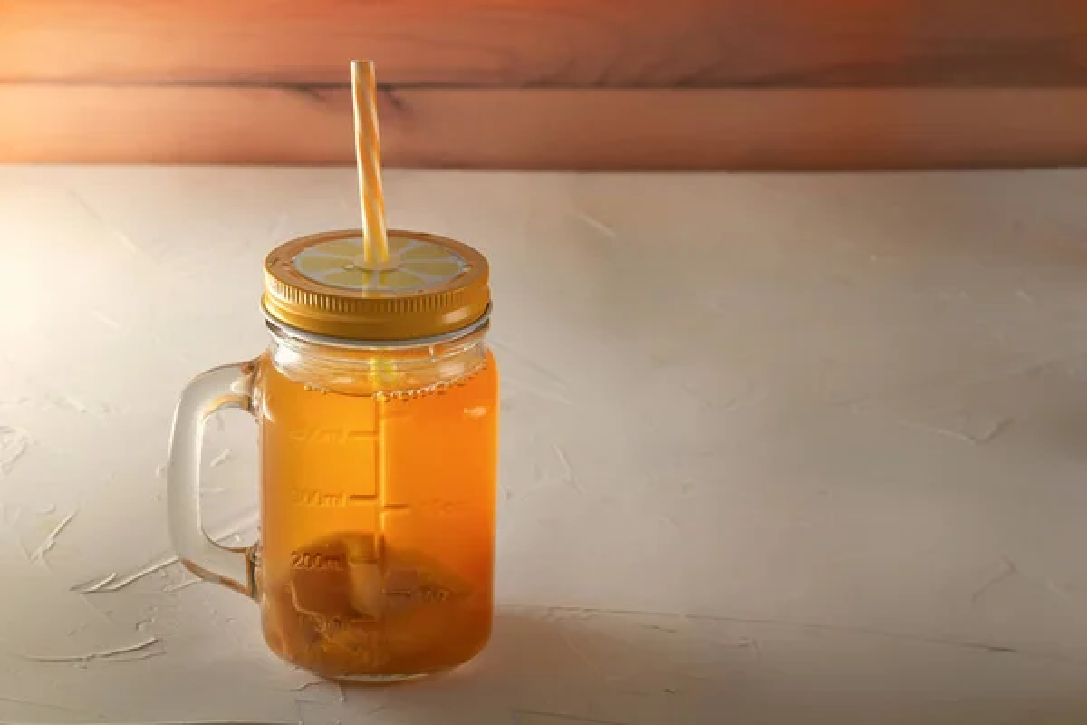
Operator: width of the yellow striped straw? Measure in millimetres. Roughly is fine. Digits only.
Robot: 7
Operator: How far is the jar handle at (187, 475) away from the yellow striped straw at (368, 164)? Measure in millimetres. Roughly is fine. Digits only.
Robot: 125
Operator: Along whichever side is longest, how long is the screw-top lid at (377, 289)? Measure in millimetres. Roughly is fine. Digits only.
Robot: 71
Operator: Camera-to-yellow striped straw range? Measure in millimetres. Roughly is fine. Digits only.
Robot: 653
